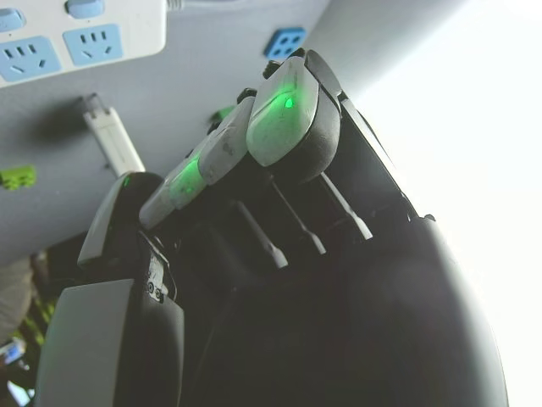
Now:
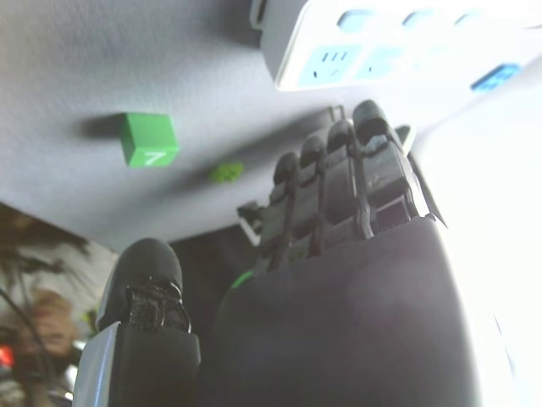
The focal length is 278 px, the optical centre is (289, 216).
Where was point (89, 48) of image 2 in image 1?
out of view
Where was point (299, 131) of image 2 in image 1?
[75, 123]
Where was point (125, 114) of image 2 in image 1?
out of view
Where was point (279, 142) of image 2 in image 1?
[62, 138]
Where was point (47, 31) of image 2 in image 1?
out of view
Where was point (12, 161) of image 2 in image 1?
out of view
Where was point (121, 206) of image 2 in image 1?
out of view
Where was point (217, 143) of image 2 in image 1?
out of view
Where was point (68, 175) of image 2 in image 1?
out of view
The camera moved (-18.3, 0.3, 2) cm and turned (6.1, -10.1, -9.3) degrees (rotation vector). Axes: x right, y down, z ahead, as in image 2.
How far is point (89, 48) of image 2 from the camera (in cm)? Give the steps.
Same point in image 1: out of view, so can't triangulate
Depth ≈ 14.3 cm
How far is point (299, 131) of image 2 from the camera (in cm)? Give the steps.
Same point in image 1: (75, 123)
Lens distortion: small
Corrected for the turn = (75, 123) rotated by (-6.1, 10.1, 9.3) degrees = (162, 137)
Shift in x = 162 - 299 = -137 px
Pixels from centre = 162 - 289 = -127 px
Depth = (focal length × move right - pixels from centre × move ahead) / shift = (278 × (-18.3) - (-127) × 2) / (-137) = (-5087.4 - (-254)) / (-137) = -4833.4 / (-137) = 35.3 cm
